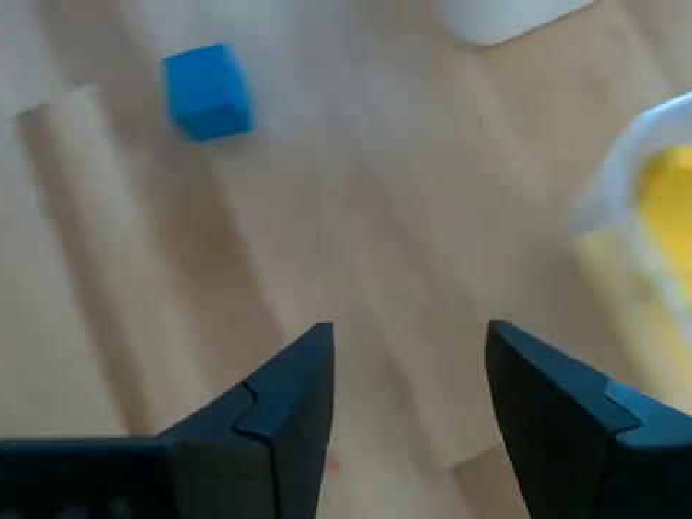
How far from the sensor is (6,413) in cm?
23.2

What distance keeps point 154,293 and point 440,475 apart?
0.160 metres

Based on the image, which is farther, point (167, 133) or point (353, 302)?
point (167, 133)

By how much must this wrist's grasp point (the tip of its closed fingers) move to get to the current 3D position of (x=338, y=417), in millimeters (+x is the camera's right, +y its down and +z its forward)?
(-19, 54, 108)

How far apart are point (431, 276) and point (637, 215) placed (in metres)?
0.093

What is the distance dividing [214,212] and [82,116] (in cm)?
9.0

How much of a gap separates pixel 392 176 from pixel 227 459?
19.6 cm

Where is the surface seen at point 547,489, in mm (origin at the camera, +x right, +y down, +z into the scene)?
(33, 38, 75)

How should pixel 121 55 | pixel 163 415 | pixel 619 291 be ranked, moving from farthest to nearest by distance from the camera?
pixel 121 55, pixel 163 415, pixel 619 291

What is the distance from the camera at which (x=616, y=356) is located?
0.207 m

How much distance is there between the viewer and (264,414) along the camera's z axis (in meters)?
0.065

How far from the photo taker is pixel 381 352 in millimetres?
218

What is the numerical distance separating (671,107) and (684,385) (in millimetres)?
134

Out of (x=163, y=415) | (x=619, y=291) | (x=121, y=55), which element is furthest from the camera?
(x=121, y=55)

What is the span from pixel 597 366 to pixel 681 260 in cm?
5.9

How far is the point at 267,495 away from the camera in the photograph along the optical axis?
0.058 m

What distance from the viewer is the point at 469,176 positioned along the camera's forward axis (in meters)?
0.226

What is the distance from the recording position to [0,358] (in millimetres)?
236

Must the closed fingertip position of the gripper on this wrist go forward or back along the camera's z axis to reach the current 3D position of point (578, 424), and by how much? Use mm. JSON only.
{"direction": "back", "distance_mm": 44}

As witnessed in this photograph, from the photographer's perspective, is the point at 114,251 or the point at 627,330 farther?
the point at 114,251

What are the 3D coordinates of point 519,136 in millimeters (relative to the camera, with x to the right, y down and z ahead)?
(86, -61, 226)

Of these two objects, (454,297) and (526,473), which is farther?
(454,297)

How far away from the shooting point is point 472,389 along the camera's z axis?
0.695 ft

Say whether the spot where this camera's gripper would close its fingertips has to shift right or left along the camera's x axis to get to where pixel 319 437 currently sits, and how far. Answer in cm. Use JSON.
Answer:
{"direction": "left", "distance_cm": 2.1}

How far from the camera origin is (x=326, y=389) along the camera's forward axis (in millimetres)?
90

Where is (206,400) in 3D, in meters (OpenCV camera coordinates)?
(-0.066, 0.067, 0.223)

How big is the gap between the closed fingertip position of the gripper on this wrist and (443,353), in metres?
0.114
